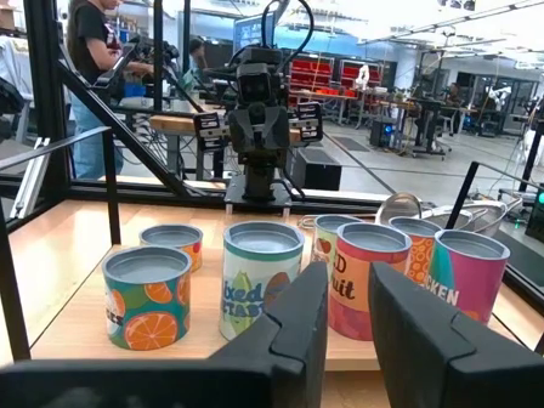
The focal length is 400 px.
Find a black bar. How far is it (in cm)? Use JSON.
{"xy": [543, 341], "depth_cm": 33.8}
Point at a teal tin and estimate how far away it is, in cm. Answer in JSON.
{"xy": [147, 275], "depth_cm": 29.9}
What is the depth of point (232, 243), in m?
0.29
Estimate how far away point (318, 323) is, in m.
0.08
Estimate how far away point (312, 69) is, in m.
4.33
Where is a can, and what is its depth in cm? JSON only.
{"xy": [370, 242], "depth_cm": 34.0}
